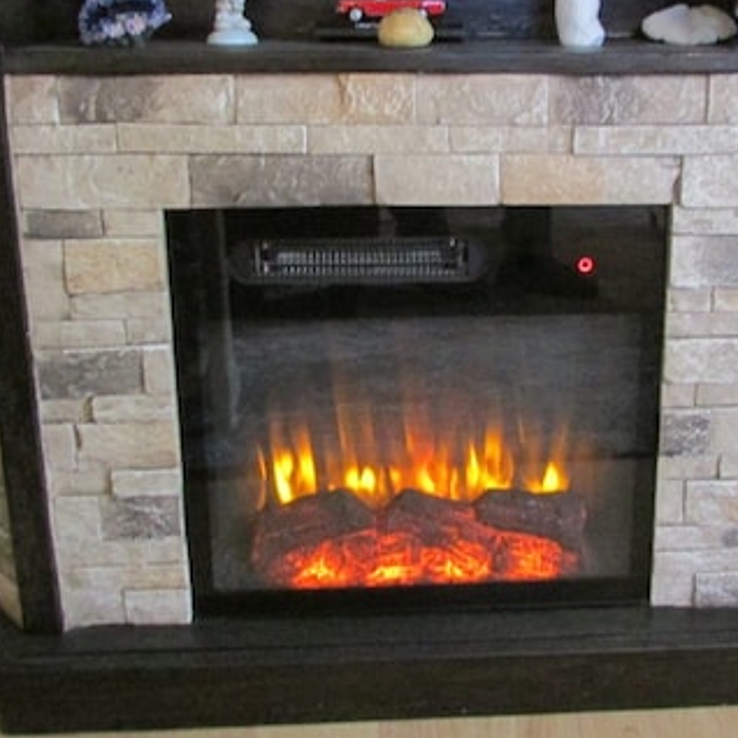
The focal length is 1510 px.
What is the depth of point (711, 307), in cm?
181.3
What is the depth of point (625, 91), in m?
1.727
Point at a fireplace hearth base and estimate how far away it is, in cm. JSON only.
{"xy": [404, 660], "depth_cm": 185.2}
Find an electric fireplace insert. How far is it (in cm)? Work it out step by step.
Pixel: (418, 402)
Endpoints: (182, 416), (655, 393)
Size in pixels = √((655 - 182)² + (416 - 393)²) = 474 px
Real size ≈ 59.1 cm
Distance = focal length · real size / size in pixels = 1510 · 59.1 / 474 = 188.3 cm
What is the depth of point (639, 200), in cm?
176.8
